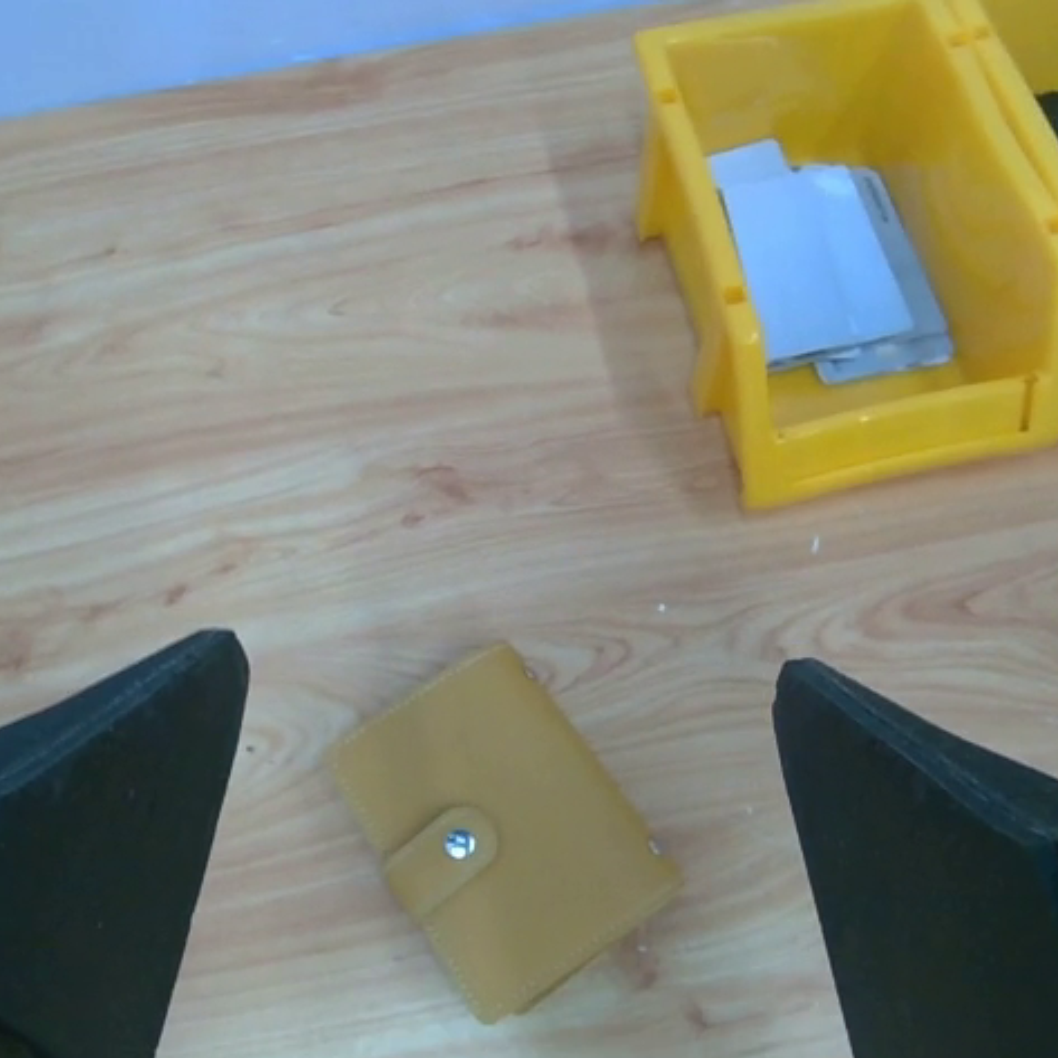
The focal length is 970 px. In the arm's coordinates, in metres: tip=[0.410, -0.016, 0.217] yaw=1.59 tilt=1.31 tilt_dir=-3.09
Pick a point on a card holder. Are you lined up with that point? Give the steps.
Card holder: at (529, 871)
Where the gripper would land if lowered vertically: (541, 838)
Error right in the image ≈ -0.003 m
Error up in the image ≈ -0.011 m
Image right, in the arm's axes = (cos(yaw), sin(yaw)) = (cos(1.59), sin(1.59)) = (-0.019, 1.000)
Image up, in the arm's axes = (-sin(yaw), cos(yaw)) = (-1.000, -0.019)
Move = error right × image right + error up × image up = -0.003 × (-0.019, 1.000) + (-0.011) × (-1.000, -0.019) = (0.011, -0.003) m
Target = tip + move = (0.410, -0.016) + (0.011, -0.003) = (0.421, -0.019) m
Length of the move = √(0.011² + (-0.003)²) = 0.011 m
Lined up (within 0.02 m)? 0.011 < 0.02, so yes
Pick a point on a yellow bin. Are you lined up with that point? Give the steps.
Yellow bin: at (844, 77)
Where the gripper would land if lowered vertically: (541, 838)
Error right in the image ≈ 0.124 m
Error up in the image ≈ 0.293 m
Image right, in the arm's axes = (cos(yaw), sin(yaw)) = (cos(1.59), sin(1.59)) = (-0.019, 1.000)
Image up, in the arm's axes = (-sin(yaw), cos(yaw)) = (-1.000, -0.019)
Move = error right × image right + error up × image up = 0.124 × (-0.019, 1.000) + 0.293 × (-1.000, -0.019) = (-0.295, 0.118) m
Target = tip + move = (0.410, -0.016) + (-0.295, 0.118) = (0.115, 0.102) m
Length of the move = √((-0.295)² + 0.118²) = 0.318 m
Lined up (within 0.02 m)? 0.318 ≥ 0.02, so no
